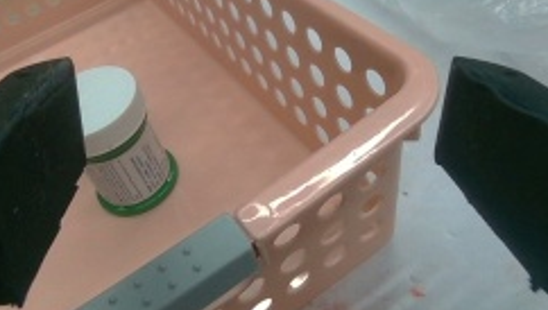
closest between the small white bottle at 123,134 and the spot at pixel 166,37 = The small white bottle at 123,134
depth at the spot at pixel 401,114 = 120 mm
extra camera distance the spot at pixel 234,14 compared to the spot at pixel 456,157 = 114 mm
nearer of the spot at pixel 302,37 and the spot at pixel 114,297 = The spot at pixel 114,297
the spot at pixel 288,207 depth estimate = 111 mm
